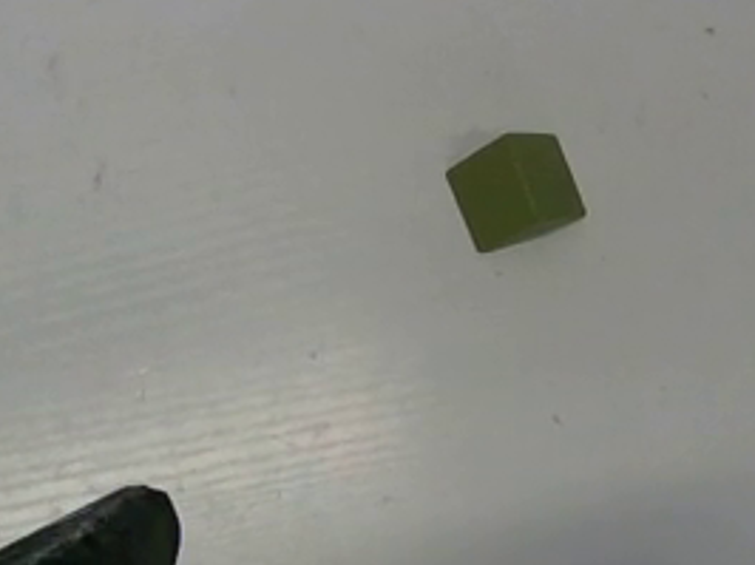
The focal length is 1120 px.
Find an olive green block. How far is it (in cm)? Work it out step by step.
Location: (515, 191)
Edges: (461, 209), (569, 166)
Size in the image = sqrt((569 - 461)^2 + (209 - 166)^2) = 116 px
Physical size ≈ 3.7 cm
Distance = focal length * physical size / size in the image = 1120 * 3.7 / 116 = 35.7 cm
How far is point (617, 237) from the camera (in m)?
0.364
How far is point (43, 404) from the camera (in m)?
0.338
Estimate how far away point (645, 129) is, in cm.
36.9
